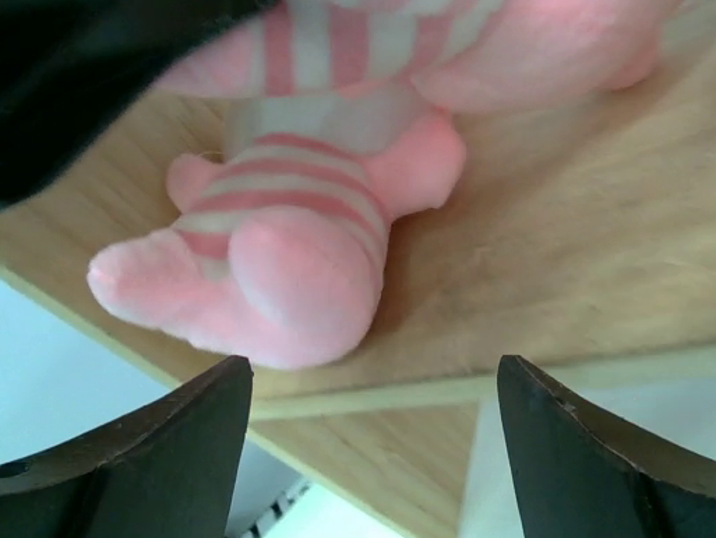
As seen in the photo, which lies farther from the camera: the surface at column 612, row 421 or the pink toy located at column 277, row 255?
pink toy located at column 277, row 255
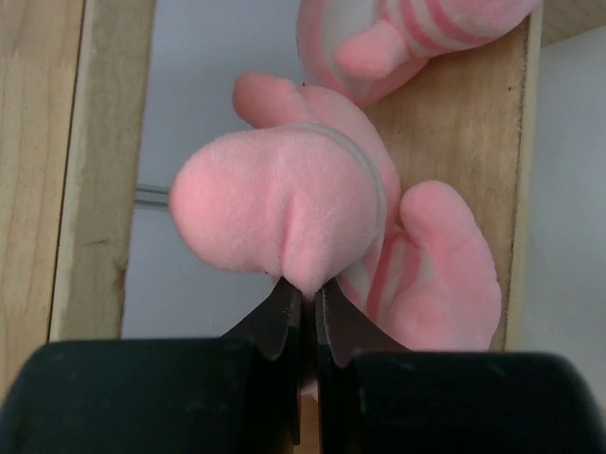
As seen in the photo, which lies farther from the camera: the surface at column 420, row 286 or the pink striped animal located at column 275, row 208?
surface at column 420, row 286
